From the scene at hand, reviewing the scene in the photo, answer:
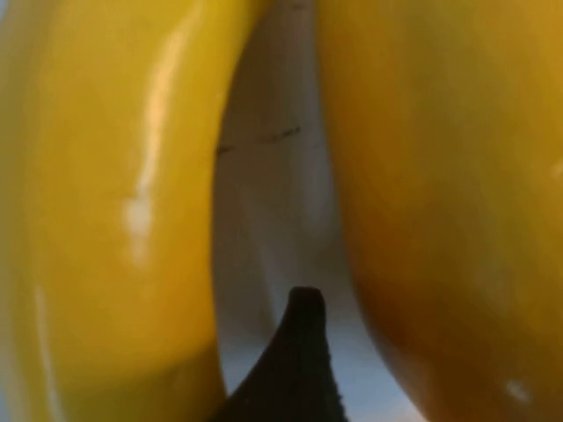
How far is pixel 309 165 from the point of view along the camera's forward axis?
13.3 cm

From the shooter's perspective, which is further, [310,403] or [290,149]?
[290,149]

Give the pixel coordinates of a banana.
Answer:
[106,221]

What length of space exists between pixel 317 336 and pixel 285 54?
0.231 feet

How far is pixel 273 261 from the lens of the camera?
0.132 metres

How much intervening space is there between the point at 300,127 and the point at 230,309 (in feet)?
0.156

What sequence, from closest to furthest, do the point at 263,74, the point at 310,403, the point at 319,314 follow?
1. the point at 310,403
2. the point at 319,314
3. the point at 263,74

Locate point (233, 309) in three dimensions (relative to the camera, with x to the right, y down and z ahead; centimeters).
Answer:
(-1.1, 2.1, 13.0)

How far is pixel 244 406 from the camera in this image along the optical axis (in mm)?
68

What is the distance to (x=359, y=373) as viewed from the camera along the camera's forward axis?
141 mm

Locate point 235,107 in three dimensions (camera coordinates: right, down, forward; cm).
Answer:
(-1.0, -2.7, 12.6)

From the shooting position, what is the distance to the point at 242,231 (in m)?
0.129

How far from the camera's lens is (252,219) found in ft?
0.424

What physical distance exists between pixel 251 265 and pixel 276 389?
0.193 ft

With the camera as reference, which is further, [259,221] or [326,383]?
[259,221]

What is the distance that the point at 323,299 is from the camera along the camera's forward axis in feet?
0.345

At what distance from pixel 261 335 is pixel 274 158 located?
0.144 feet

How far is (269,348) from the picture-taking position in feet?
0.281
